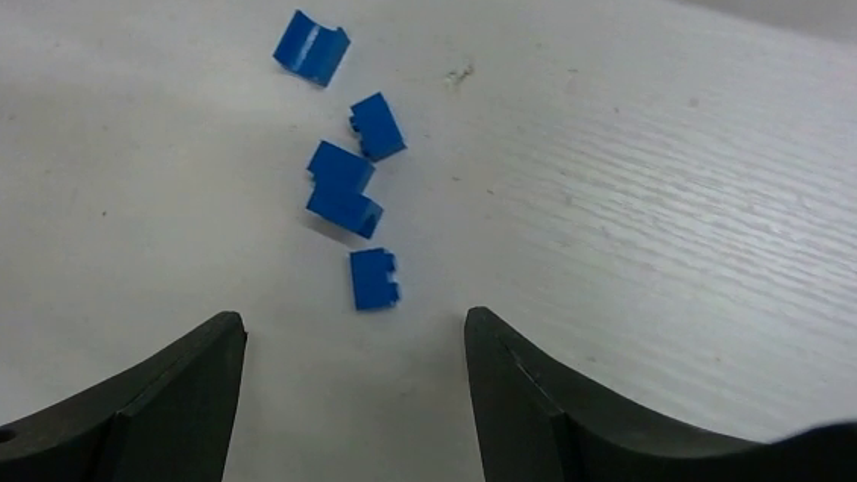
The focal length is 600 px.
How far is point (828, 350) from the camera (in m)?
0.139
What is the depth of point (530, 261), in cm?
15.7
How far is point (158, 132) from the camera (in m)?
0.188
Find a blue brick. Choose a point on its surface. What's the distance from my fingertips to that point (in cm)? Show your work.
Where the fingertips would meet: at (353, 322), depth ≈ 14.9 cm
Blue brick: at (308, 50), depth ≈ 17.2 cm
Forward = object depth - fingertip depth = 17.2 - 14.9 = 2.3 cm
Right of the fingertips ≈ -1.4 cm
Down from the fingertips ≈ -7.5 cm
Total distance = sqrt(forward^2 + right^2 + down^2) = sqrt(2.3^2 + (-1.4)^2 + (-7.5)^2) = 8.0 cm
